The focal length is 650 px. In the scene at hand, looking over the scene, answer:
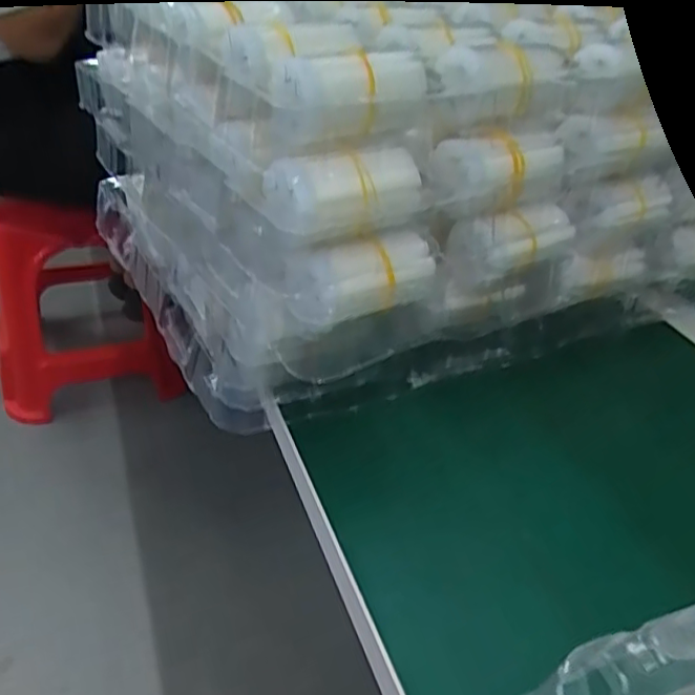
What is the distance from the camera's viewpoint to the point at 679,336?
433mm

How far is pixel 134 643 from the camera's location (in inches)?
36.95

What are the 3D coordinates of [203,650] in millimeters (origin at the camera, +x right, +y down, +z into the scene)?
(-211, 442, 951)

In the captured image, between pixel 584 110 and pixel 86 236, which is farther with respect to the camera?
pixel 86 236

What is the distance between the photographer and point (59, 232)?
0.85 metres

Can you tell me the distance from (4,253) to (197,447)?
1.295ft

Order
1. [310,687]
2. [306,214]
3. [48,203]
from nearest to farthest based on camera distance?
[306,214] → [48,203] → [310,687]

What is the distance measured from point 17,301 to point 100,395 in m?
0.21

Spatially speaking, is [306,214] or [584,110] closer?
[306,214]

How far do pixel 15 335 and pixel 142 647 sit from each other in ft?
1.68

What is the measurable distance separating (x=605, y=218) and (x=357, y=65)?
183mm

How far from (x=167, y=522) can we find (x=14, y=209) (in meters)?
0.50

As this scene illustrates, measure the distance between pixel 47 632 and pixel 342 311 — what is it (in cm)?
91.2

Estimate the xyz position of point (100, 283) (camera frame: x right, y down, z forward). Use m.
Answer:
(-0.445, -0.114, 1.173)

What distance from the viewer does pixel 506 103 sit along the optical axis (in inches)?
12.08

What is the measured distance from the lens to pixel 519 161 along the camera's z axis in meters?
0.32

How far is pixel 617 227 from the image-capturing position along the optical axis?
39.0 centimetres

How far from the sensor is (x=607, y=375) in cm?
43.9

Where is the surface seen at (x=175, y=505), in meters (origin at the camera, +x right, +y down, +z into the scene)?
(-0.268, 0.247, 1.017)

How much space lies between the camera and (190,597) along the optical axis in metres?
0.98

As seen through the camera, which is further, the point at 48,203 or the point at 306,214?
the point at 48,203

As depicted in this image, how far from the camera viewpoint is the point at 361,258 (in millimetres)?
292

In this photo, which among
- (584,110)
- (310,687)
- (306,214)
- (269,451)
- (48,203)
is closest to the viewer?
(306,214)
